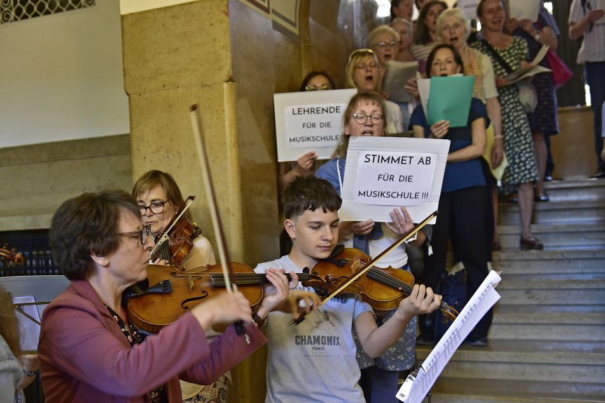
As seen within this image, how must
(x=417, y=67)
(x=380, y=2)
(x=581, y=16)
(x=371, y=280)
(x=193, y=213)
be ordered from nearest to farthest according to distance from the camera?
(x=371, y=280), (x=193, y=213), (x=417, y=67), (x=581, y=16), (x=380, y=2)

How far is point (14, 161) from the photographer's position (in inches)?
188

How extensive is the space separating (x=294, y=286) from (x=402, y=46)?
10.7ft

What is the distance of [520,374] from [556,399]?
392 millimetres

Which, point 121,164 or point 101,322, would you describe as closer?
point 101,322

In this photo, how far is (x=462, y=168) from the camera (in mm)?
3512

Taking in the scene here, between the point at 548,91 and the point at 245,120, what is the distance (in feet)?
10.1

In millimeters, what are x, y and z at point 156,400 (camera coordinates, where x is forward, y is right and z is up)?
(1740, -414, -564)

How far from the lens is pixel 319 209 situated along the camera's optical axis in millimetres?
2375

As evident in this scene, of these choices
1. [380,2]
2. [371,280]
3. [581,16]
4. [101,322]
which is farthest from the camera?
[380,2]

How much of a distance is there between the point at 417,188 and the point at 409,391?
119 cm

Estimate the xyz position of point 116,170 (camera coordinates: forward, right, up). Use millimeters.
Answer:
(4508, -1360, 226)

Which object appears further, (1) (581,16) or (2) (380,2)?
(2) (380,2)

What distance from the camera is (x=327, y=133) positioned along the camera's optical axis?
3.29 metres

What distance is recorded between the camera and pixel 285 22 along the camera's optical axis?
3.80 m

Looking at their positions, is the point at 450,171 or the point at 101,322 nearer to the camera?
the point at 101,322

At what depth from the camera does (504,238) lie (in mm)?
5055

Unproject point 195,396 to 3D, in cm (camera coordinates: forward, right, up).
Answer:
(236, -41, -75)

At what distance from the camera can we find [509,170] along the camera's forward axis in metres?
4.61

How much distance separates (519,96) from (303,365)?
10.7 ft

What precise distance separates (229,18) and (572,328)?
286cm

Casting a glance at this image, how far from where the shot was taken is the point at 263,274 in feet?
6.83

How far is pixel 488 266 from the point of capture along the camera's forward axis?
408 centimetres
